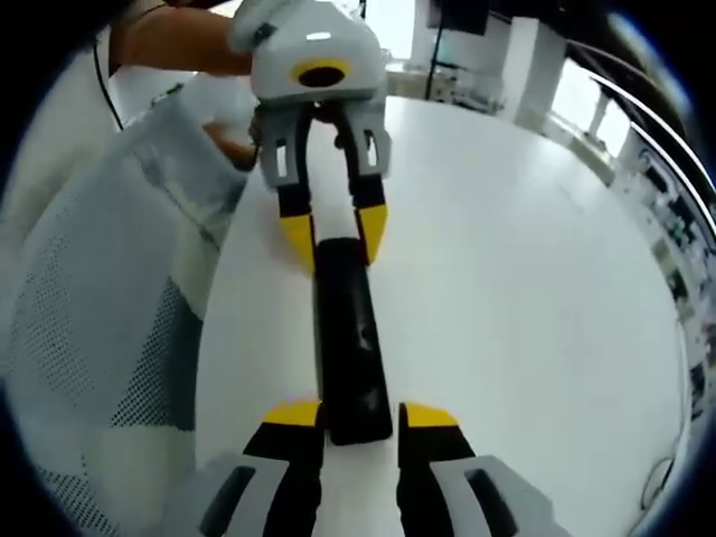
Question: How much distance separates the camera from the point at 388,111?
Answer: Approximately 43.8 centimetres

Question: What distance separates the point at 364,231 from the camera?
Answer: Approximately 16.9 centimetres

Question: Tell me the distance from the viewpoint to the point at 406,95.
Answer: Approximately 147.6 centimetres

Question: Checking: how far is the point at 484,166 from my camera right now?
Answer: Approximately 31.6 centimetres

